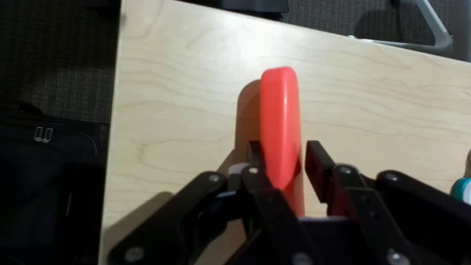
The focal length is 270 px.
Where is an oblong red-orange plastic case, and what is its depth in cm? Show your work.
Location: (280, 118)
Opposite edges: (261, 143), (300, 141)
Size in the image = √((300 − 261)² + (143 − 141)²) = 39 px
Actual size ≈ 2.5 cm
Depth = focal length × actual size ÷ size in the image = 270 × 2.5 ÷ 39 = 17.3 cm
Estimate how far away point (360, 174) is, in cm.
12.5
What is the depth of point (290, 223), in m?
0.085
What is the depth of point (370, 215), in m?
0.089
